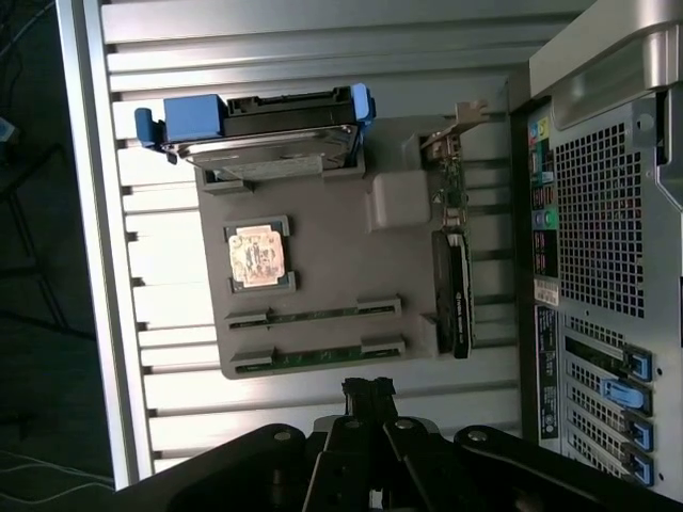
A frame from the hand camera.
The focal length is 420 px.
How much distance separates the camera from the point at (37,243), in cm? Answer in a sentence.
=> The picture puts the point at (37,243) at a depth of 115.6 centimeters.
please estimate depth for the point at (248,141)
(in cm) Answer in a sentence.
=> In this image, the depth of the point at (248,141) is roughly 21.0 centimeters.
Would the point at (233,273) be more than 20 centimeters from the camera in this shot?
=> yes
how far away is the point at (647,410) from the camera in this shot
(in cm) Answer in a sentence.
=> The camera is separated from the point at (647,410) by 23.0 centimeters.
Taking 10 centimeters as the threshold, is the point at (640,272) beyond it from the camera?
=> yes
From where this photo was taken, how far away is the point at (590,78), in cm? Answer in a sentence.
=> The distance between the lens and the point at (590,78) is 25.6 centimeters.
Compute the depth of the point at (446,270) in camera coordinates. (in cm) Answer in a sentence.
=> The point at (446,270) sits 29.5 centimeters from the camera.
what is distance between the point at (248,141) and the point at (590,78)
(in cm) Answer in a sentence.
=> The real-world distance between the point at (248,141) and the point at (590,78) is approximately 21.2 centimeters.
